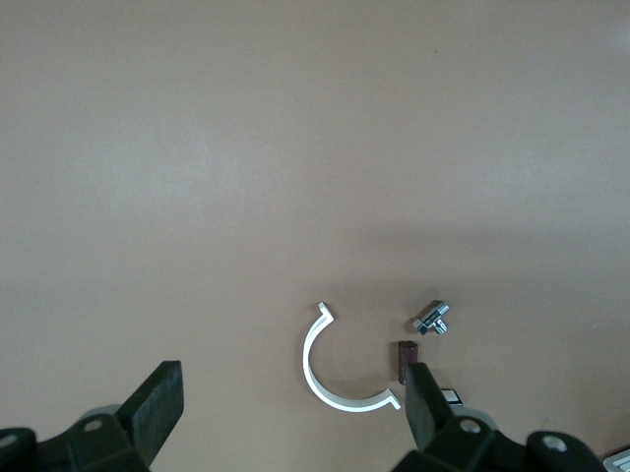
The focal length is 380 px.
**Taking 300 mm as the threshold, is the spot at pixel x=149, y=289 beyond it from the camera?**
Yep.

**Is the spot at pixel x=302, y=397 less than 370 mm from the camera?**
Nope.

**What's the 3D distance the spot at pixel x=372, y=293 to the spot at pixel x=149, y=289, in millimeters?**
335 mm.

